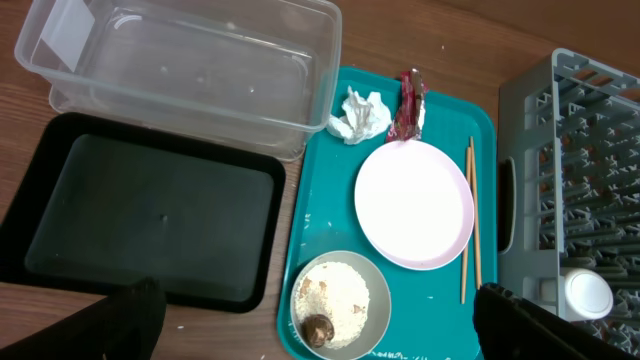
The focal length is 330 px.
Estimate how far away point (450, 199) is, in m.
0.49
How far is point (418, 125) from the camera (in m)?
0.48
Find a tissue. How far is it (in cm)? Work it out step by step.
Location: (365, 121)
Opposite edges: (342, 105), (383, 131)
Size in pixels = √((383 - 342)² + (131 - 105)²) = 49 px
True size ≈ 7.2 cm
Depth = focal length × true size / size in pixels = 330 × 7.2 / 49 = 48.5 cm
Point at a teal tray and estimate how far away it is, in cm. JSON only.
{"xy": [430, 333], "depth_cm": 43.0}
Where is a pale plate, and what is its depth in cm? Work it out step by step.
Location: (414, 199)
Opposite edges: (414, 141), (414, 269)
Size in pixels = 269 - 141 = 128 px
True size ≈ 18.6 cm
Depth = focal length × true size / size in pixels = 330 × 18.6 / 128 = 48.0 cm
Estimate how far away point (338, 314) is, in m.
0.40
